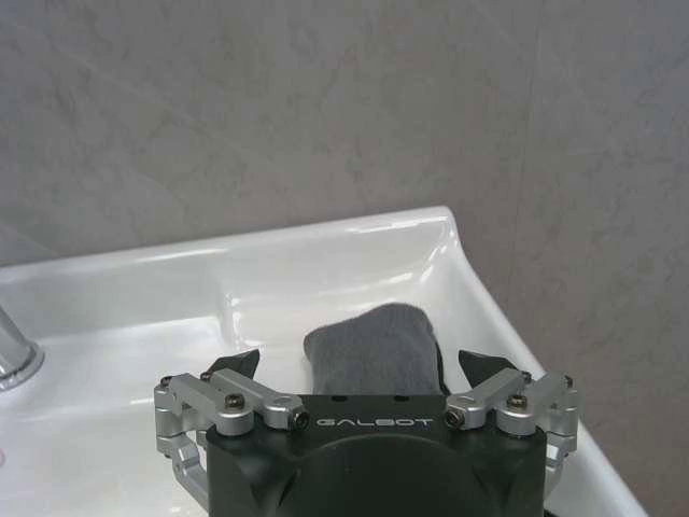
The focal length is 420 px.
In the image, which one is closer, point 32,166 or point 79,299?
point 32,166

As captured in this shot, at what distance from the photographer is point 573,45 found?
33.7 centimetres

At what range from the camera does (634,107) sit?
14.52 inches

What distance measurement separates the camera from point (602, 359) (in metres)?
0.535

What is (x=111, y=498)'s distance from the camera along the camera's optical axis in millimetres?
325

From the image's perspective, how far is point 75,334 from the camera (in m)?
0.383

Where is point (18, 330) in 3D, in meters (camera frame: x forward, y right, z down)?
(0.349, -0.268, 0.057)

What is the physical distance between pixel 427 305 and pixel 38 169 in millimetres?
339

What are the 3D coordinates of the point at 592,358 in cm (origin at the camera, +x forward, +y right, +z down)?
(53.2, 32.9, 12.3)

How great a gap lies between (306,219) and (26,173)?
0.232 m

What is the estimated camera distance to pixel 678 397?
59.2cm

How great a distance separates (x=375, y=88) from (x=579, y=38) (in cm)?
17.1

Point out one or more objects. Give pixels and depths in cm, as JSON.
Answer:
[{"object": "towel", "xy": [377, 343], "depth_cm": 27.2}]

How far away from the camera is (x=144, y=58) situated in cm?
30.6

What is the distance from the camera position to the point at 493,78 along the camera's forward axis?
0.343 meters

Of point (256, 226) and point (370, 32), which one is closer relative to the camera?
point (370, 32)

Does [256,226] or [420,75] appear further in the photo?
[256,226]

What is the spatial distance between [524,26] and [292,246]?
258 millimetres
